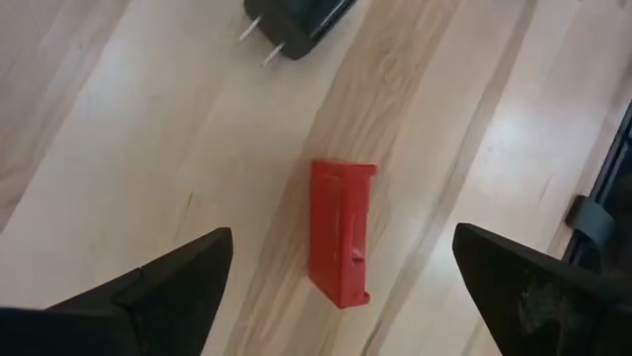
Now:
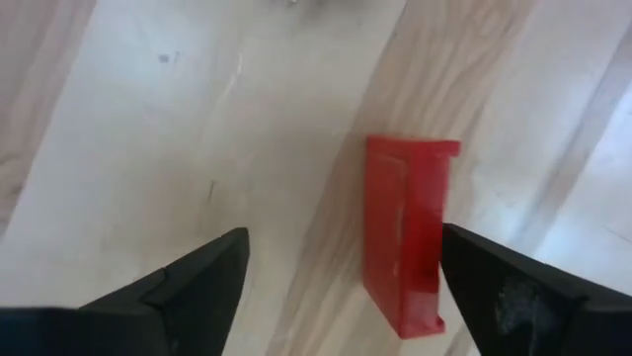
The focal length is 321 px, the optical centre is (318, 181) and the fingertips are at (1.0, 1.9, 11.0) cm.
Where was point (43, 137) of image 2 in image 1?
[44, 157]
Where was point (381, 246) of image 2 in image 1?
[324, 242]
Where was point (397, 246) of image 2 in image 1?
[336, 240]
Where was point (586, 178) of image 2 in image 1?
[464, 195]
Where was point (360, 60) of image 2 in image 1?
[308, 105]
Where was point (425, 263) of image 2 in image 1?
[356, 253]
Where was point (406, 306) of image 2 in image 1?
[343, 283]
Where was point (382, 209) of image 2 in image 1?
[325, 214]
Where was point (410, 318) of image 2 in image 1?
[345, 293]
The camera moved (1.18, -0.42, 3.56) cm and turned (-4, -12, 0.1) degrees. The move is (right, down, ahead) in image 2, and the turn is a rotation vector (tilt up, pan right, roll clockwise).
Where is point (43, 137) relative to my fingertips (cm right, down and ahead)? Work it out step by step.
Same point in image 1: (44, 157)
Lens distortion: small
With the camera's turn undone = (44, 157) rotated by (4, 12, -0.1) degrees = (142, 139)
Parallax in x = 142 - 43 = 99 px
Pixels from centre = 142 - 318 = -176 px
Depth = (focal length * move right - pixels from centre * move ahead) / parallax = (321 * 1.18 - (-176) * 3.56) / 99 = (378.78 - (-626.56)) / 99 = 1005.34 / 99 = 10.2 cm
Right of the camera: about -8.9 cm
Down from the camera: about -1.4 cm
Offset = (right, down, depth) - fingertips = (-8.9, -1.4, 10.2) - (1.0, 1.9, 11.0) = (-9.9, -3.3, -0.8) cm
Between the fingers? no
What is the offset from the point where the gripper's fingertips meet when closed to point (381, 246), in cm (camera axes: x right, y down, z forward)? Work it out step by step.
Same point in image 1: (324, 242)
Lens distortion: small
With the camera's turn undone = (324, 242) rotated by (4, 12, -0.1) degrees = (392, 220)
Parallax in y = 220 - 246 = -26 px
Pixels from centre = 220 - 181 = 39 px
Depth = (focal length * move down - pixels from centre * move ahead) / parallax = (321 * (-0.42) - 39 * 3.56) / (-26) = (-134.82 - 138.84) / (-26) = -273.66 / (-26) = 10.5 cm
Right of the camera = (x - centre x) * depth / focal length = (381 - 318) * 10.5 / 321 = 2.1 cm
Down from the camera = (y - centre y) * depth / focal length = (246 - 181) * 10.5 / 321 = 2.1 cm
Offset = (right, down, depth) - fingertips = (2.1, 2.1, 10.5) - (1.0, 1.9, 11.0) = (1.1, 0.2, -0.5) cm
Between the fingers? yes
